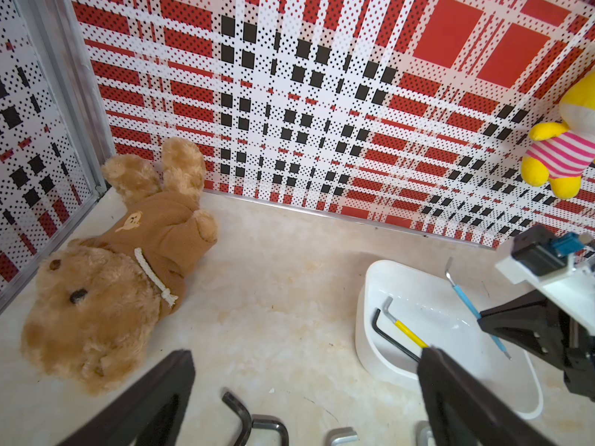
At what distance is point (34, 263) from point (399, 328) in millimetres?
587

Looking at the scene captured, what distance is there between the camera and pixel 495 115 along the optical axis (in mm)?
438

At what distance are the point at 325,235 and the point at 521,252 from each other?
1.078 ft

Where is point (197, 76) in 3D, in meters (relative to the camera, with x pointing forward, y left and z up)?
(0.407, 0.161, 0.224)

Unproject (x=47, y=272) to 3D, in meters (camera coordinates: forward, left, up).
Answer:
(0.247, 0.239, -0.044)

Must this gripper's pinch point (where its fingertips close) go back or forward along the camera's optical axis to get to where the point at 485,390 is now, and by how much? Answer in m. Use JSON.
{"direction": "back", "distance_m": 0.026}

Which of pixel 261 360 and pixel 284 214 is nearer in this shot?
pixel 261 360

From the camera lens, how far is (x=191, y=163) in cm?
38.4

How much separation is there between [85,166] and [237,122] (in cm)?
28.6

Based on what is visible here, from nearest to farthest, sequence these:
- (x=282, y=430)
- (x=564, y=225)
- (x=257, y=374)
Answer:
(x=282, y=430) < (x=257, y=374) < (x=564, y=225)

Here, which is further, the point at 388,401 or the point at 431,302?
the point at 431,302

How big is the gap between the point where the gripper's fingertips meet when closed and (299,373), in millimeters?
275

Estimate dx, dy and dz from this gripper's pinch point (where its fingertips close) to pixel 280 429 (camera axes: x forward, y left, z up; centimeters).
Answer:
(19.0, 2.1, -16.8)

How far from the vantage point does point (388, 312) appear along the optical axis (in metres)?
0.424

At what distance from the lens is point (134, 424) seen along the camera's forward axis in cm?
7.0

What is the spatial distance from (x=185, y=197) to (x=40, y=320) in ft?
0.608

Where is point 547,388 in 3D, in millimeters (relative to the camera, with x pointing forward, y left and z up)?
(400, -409, -253)

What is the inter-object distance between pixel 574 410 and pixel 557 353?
284 millimetres

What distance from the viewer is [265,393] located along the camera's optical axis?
1.016 ft

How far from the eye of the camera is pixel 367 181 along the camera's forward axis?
1.817 feet

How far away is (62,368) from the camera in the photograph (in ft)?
0.761

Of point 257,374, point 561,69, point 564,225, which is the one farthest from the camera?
point 564,225

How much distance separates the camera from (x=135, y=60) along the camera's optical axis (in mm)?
391

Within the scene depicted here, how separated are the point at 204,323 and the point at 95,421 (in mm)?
304

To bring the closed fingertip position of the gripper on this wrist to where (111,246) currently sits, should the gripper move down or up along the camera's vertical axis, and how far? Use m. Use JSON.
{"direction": "up", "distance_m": 0.024}

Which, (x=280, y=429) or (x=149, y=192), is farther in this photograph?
(x=149, y=192)

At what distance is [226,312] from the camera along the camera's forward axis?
364mm
